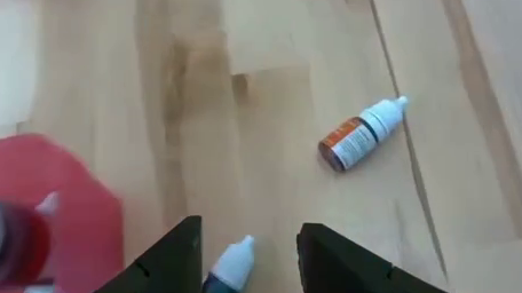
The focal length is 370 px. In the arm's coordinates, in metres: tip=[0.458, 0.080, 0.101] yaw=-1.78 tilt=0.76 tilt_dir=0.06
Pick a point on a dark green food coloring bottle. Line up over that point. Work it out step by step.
Dark green food coloring bottle: at (226, 283)
Going straight down, the gripper lands at: (282, 267)
Offset right in the picture: about -0.027 m
Offset up in the picture: about -0.008 m
Picture right, in the arm's axes = (cos(yaw), sin(yaw)) = (cos(-1.78), sin(-1.78)) = (-0.208, -0.978)
Picture up, in the arm's axes = (-sin(yaw), cos(yaw)) = (0.978, -0.208)
Move = offset right * picture right + offset up * picture up = -0.027 * (-0.208, -0.978) + (-0.008) * (0.978, -0.208) = (-0.002, 0.028) m
New position = tip + move = (0.458, 0.080) + (-0.002, 0.028) = (0.456, 0.108) m
Length of the move = sqrt((-0.002)^2 + 0.028^2) = 0.028 m
Lined up before moving (within 0.02 m)? 0.028 >= 0.02, so no
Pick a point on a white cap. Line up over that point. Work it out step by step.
White cap: at (381, 117)
Going straight down, the gripper lands at: (282, 267)
Offset right in the picture: about 0.053 m
Offset up in the picture: about 0.067 m
Picture right, in the arm's axes = (cos(yaw), sin(yaw)) = (cos(-1.78), sin(-1.78)) = (-0.208, -0.978)
Picture up, in the arm's axes = (-sin(yaw), cos(yaw)) = (0.978, -0.208)
Move = offset right * picture right + offset up * picture up = 0.053 * (-0.208, -0.978) + 0.067 * (0.978, -0.208) = (0.055, -0.066) m
New position = tip + move = (0.458, 0.080) + (0.055, -0.066) = (0.513, 0.014) m
Length of the move = sqrt(0.055^2 + (-0.066)^2) = 0.086 m
Lined up before moving (within 0.02 m)? 0.086 >= 0.02, so no
